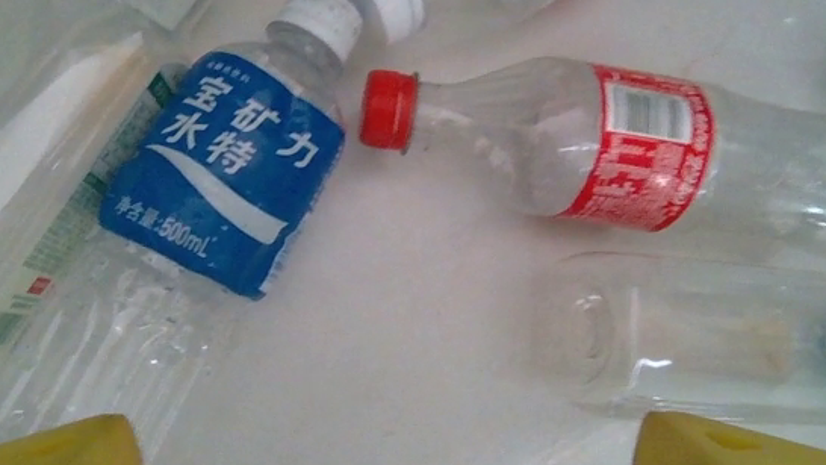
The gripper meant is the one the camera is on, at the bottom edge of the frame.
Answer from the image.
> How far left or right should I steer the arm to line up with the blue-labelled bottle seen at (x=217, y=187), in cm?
5.1 centimeters left
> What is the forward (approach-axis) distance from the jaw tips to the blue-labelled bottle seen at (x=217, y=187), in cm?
9.8 centimeters
